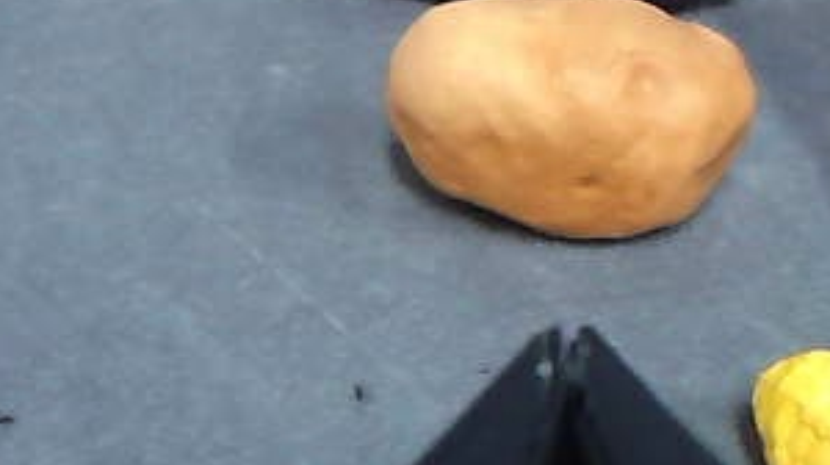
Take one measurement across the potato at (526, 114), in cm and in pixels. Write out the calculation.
Physical size ≈ 9.1 cm
Endpoints: (391, 114), (751, 114)
Apparent size = 751 - 391 = 360 px
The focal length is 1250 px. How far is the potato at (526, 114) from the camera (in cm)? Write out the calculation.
Depth = focal length · physical size / apparent size = 1250 · 9.1 / 360 = 31.6 cm
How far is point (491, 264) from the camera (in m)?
0.32
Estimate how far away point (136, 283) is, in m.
0.30
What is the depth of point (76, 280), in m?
0.30
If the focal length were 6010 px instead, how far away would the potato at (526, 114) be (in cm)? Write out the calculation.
Depth = focal length · physical size / apparent size = 6010 · 9.1 / 360 = 151.9 cm
